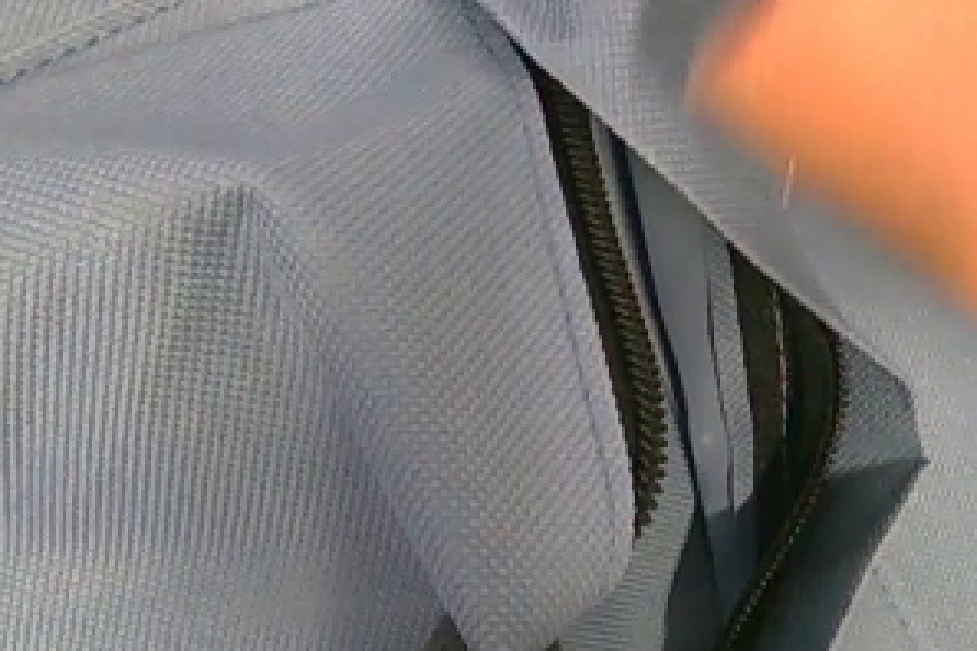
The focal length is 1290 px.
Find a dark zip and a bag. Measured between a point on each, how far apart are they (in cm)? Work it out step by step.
Dark zip: at (574, 136), depth ≈ 16.1 cm
Bag: at (136, 241), depth ≈ 14.9 cm
Gap in the image plane ≈ 5.3 cm
Depth gap = 16.1 − 14.9 = 1.2 cm
Distance = √(gap in the image plane² + depth gap²) = √(5.3² + 1.2²) = 5.4 cm
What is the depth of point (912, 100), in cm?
13.4
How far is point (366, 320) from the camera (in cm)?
14.7
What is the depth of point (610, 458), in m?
0.148
